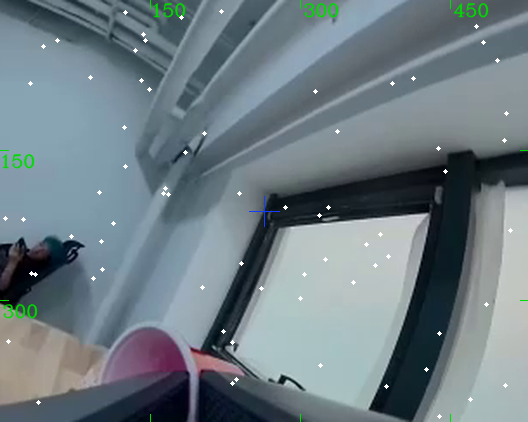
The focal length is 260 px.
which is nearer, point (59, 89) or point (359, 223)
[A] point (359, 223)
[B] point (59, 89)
[A] point (359, 223)
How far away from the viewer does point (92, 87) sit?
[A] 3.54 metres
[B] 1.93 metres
[B] 1.93 metres
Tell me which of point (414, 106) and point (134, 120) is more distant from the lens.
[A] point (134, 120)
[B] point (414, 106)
[A] point (134, 120)
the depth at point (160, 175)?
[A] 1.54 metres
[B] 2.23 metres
[B] 2.23 metres
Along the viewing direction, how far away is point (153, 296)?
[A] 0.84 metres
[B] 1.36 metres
[B] 1.36 metres
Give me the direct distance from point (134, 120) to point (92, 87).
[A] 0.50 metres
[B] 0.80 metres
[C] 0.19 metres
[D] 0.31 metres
[A] 0.50 metres
